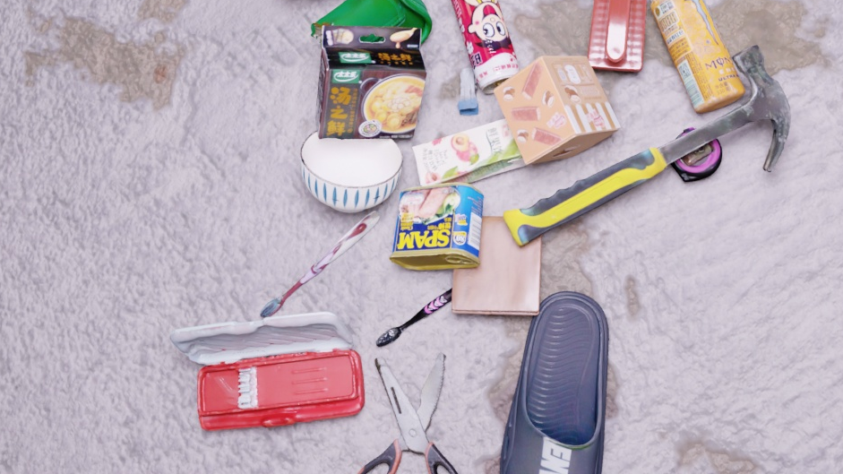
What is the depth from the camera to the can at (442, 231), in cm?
92.3
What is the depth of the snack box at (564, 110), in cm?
90.7
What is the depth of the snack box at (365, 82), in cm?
92.9
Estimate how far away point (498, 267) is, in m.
0.92
